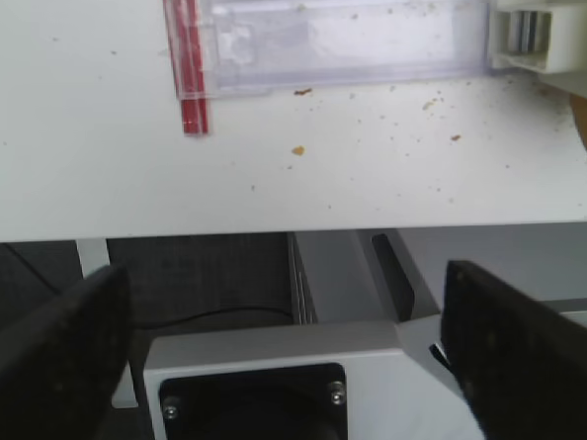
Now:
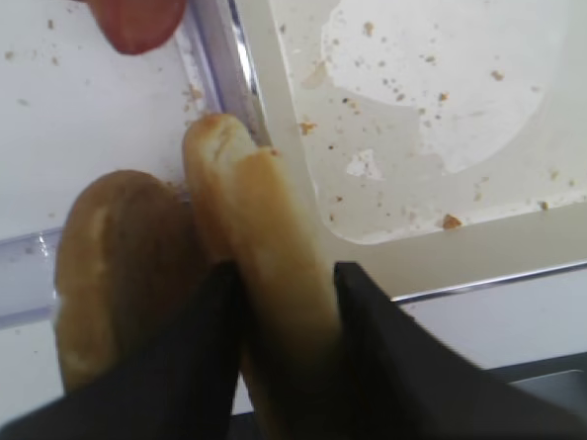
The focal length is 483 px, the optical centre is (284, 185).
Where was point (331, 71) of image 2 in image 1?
out of view
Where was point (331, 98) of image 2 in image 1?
out of view
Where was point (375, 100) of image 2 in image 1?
out of view
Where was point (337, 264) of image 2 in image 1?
on the gripper
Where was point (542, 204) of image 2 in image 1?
out of view
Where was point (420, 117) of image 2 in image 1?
out of view
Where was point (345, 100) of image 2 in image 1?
out of view
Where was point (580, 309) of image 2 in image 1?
out of view
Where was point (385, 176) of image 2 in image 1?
out of view
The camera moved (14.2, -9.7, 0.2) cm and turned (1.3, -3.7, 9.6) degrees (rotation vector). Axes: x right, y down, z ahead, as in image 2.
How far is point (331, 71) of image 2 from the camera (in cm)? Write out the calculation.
Same point in image 1: out of view, so can't triangulate
Depth by eye ≈ 15.9 cm
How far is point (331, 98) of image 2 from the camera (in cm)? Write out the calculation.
Same point in image 1: out of view, so can't triangulate
Depth by eye ≈ 16.2 cm
